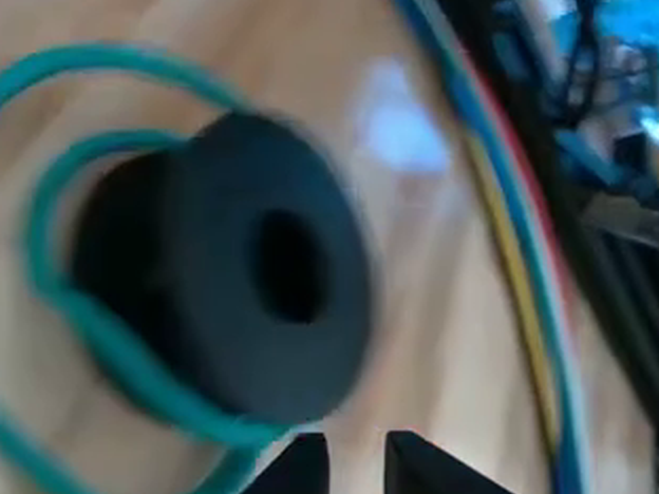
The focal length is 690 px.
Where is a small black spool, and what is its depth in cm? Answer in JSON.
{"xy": [218, 256], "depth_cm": 13.0}
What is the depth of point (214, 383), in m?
0.125
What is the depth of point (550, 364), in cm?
34.5
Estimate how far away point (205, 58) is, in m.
0.191
